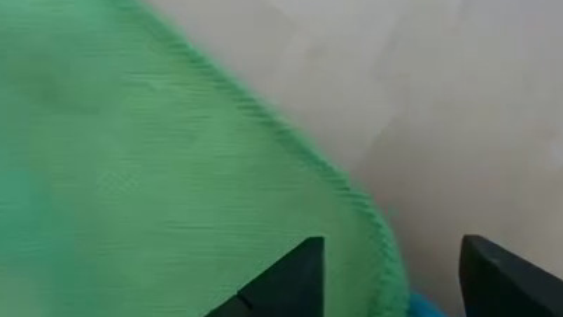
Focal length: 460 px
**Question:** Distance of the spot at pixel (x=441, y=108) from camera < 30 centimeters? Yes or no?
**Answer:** yes

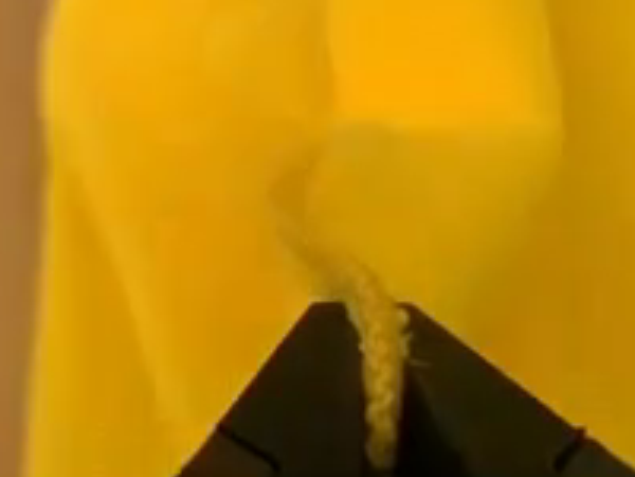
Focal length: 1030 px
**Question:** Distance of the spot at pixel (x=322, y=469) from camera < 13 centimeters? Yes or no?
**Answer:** yes

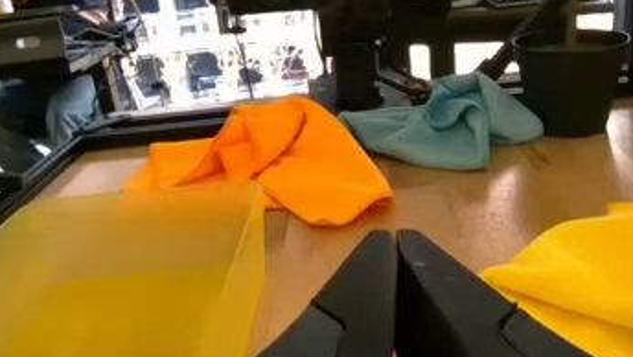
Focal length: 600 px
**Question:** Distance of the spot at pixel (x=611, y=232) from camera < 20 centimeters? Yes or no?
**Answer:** no

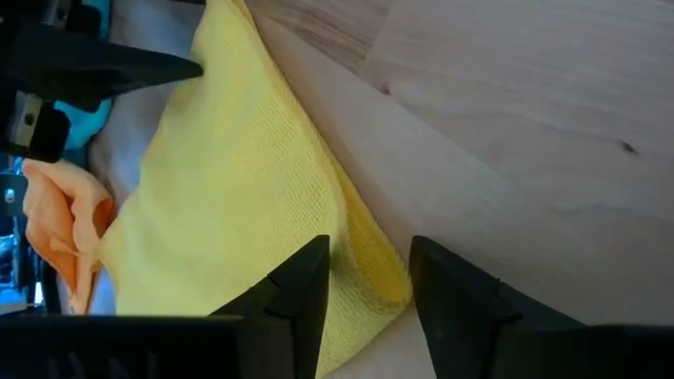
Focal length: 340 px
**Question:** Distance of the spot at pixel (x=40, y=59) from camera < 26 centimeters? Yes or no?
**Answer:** yes

